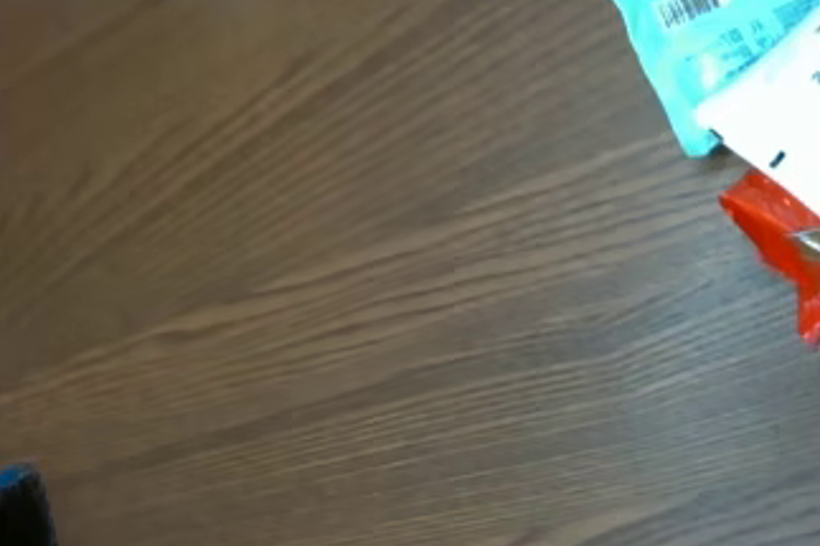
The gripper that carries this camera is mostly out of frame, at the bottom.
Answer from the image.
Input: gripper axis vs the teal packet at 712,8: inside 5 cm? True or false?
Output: False
